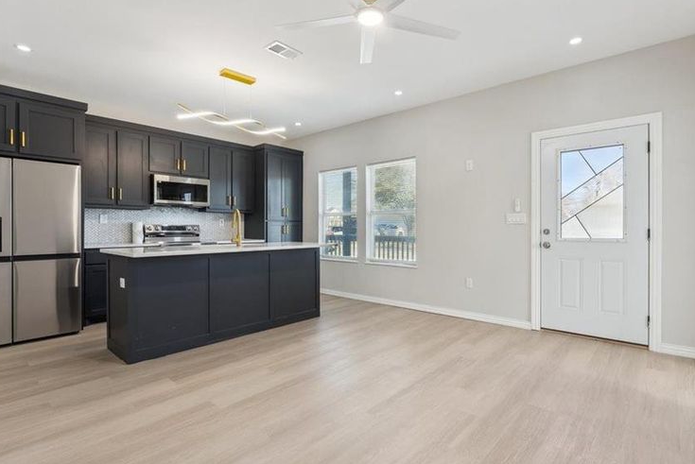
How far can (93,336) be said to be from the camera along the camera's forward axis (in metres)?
4.02

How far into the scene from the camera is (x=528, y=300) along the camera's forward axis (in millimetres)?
3954

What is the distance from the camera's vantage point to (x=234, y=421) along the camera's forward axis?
216 centimetres

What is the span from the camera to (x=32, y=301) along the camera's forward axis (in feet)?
12.7

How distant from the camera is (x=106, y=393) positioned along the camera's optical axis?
2.57 m

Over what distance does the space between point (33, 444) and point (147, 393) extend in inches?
25.0

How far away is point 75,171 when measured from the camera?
412 centimetres

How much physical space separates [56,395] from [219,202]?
3.75 meters

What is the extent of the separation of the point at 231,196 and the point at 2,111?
2840mm

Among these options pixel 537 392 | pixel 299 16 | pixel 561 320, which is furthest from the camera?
pixel 561 320

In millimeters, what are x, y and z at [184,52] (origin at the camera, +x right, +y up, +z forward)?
(-1476, 1641, 3493)

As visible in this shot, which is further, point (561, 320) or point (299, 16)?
point (561, 320)

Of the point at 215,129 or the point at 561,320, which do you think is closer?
the point at 561,320

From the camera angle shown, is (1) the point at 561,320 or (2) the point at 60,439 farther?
(1) the point at 561,320

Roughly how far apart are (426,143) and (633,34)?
2.36 m

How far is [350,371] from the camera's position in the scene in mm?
2873

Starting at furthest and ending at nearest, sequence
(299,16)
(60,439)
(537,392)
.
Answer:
(299,16), (537,392), (60,439)

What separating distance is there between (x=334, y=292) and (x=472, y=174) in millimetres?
2969

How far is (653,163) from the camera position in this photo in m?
3.18

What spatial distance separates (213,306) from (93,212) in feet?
8.52

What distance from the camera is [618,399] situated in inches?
91.1

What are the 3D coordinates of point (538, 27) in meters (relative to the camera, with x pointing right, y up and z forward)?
(1.55, 1.65, 2.94)

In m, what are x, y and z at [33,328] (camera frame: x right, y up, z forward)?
(-3.12, -0.96, 3.86)
